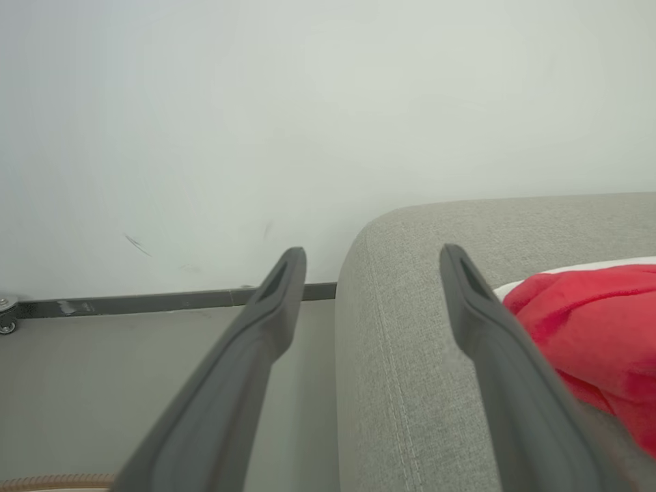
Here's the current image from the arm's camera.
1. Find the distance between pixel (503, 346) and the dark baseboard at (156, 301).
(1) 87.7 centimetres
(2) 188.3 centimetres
(1) 87.7 centimetres
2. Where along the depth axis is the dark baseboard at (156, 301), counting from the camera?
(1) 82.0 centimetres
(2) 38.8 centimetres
(1) 82.0 centimetres
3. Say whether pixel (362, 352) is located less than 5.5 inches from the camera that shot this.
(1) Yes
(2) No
(2) No
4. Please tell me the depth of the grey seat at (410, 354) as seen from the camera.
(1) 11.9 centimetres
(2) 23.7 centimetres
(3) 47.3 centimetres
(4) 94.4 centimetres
(2) 23.7 centimetres
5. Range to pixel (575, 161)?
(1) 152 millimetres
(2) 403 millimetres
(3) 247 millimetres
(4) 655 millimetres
(4) 655 millimetres
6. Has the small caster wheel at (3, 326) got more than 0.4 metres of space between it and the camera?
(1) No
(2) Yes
(2) Yes
